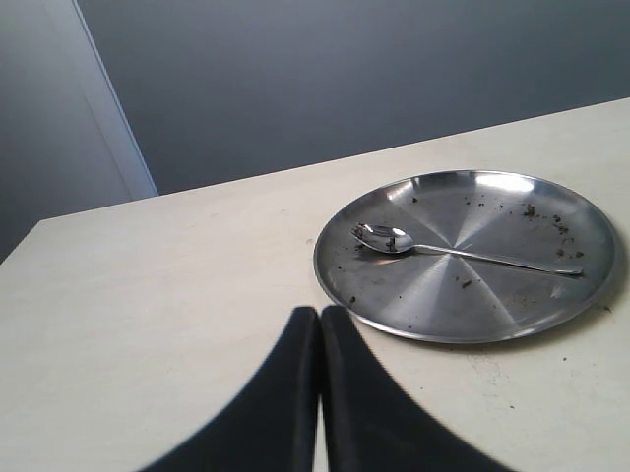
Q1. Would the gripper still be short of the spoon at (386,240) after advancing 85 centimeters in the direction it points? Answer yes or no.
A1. No

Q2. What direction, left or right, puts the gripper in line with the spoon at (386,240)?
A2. Right

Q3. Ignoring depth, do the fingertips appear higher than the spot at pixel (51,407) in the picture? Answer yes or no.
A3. Yes

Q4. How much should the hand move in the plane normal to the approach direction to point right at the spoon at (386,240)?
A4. 7.2 centimeters to the right; 12.4 centimeters down

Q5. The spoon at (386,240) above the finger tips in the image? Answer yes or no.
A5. Yes

